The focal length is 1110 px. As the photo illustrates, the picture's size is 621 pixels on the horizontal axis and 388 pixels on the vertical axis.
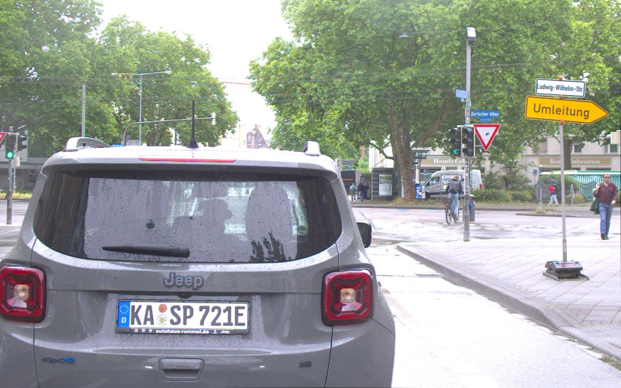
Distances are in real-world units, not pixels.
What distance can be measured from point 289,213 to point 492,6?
67.1m

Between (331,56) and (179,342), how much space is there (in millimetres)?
71288

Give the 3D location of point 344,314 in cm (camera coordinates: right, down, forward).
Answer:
(15, 50, 450)

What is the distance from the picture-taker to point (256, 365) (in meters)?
4.31

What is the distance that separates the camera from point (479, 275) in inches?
695

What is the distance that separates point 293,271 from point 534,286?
11.8 meters

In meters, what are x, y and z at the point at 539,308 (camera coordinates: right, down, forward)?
(2.75, 1.39, 13.15)

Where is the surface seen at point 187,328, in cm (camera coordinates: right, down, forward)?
(-47, 54, 432)

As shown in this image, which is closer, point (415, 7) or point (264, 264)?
point (264, 264)

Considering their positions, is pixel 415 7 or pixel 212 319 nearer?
pixel 212 319

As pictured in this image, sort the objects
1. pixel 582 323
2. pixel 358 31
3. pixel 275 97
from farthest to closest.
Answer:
pixel 275 97 > pixel 358 31 > pixel 582 323

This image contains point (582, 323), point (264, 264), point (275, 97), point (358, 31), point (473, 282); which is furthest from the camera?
point (275, 97)

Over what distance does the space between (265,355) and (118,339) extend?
1.93ft

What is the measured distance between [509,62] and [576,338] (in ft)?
198

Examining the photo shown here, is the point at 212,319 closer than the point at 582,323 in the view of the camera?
Yes

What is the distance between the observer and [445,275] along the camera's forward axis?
63.4ft

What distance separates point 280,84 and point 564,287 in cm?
5920

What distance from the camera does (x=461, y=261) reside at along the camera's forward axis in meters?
20.9

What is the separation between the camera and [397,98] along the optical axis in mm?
78349

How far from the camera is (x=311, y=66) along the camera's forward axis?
7346cm

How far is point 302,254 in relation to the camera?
4.43 meters

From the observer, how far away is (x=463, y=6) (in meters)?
69.7

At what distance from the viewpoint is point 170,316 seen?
431cm
